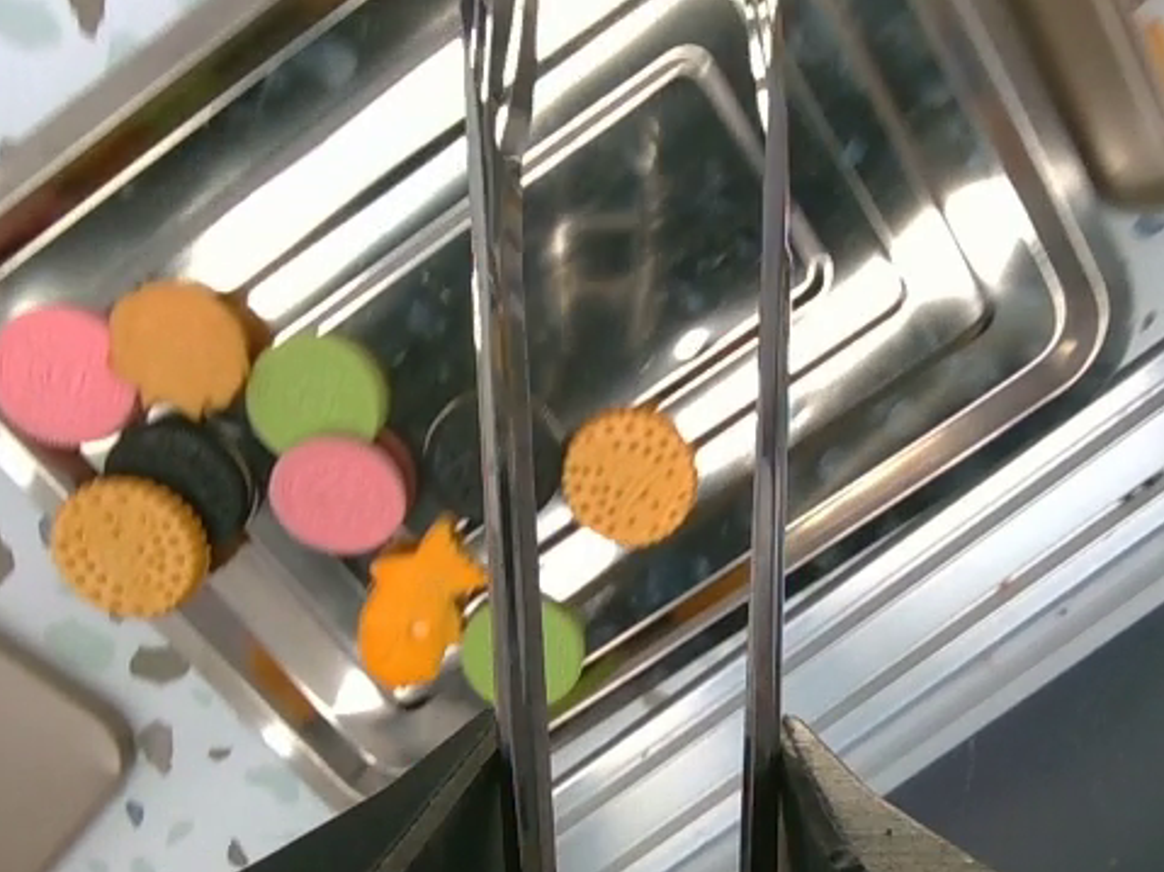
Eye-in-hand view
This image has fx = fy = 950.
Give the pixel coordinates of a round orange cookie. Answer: (633, 474)
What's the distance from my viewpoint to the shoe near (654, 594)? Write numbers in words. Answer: No shoe in this image.
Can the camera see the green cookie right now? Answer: Yes.
